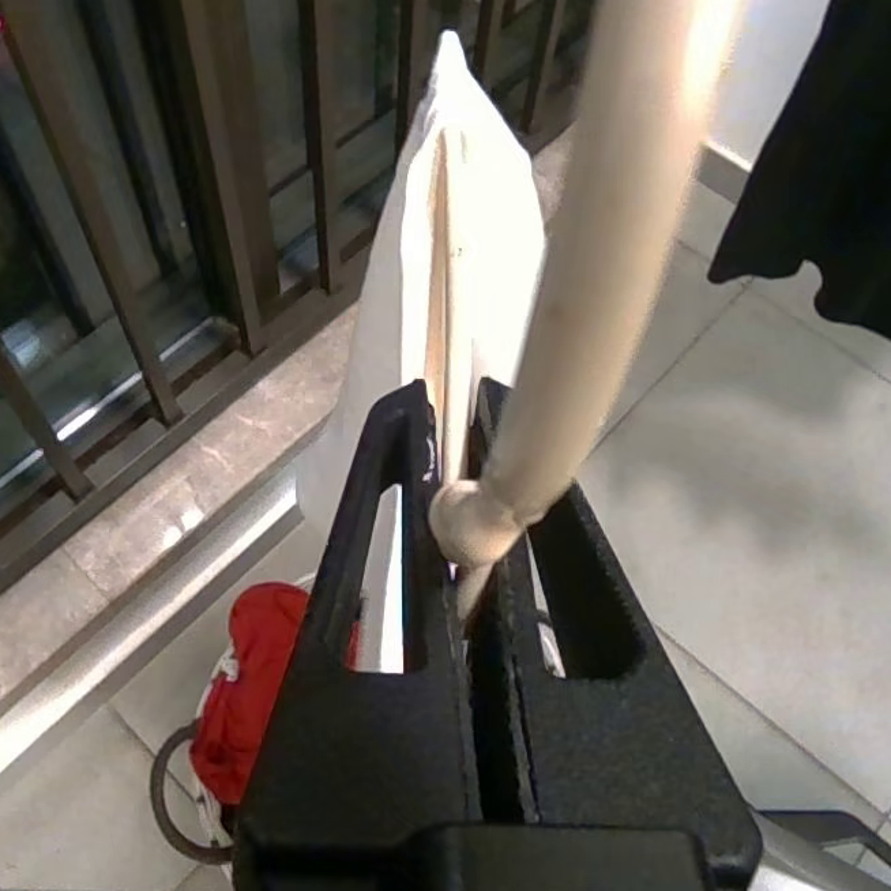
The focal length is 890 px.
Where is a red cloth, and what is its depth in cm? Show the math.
Position in the image: (270, 604)
Opposite edges: (212, 793), (276, 583)
Apparent size = √((276 − 212)² + (793 − 583)²) = 220 px
Actual size ≈ 20.6 cm
Depth = focal length × actual size ÷ apparent size = 890 × 20.6 ÷ 220 = 83.3 cm
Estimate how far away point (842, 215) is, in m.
0.77
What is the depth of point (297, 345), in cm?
114.4
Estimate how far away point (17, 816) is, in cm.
111.1
